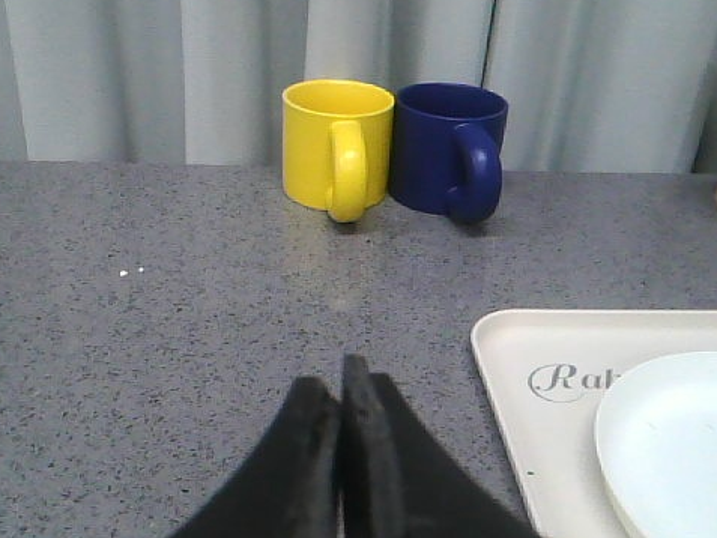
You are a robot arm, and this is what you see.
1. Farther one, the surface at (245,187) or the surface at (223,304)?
the surface at (245,187)
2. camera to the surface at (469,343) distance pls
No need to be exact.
roughly 45 cm
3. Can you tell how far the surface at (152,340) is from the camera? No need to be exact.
roughly 43 cm
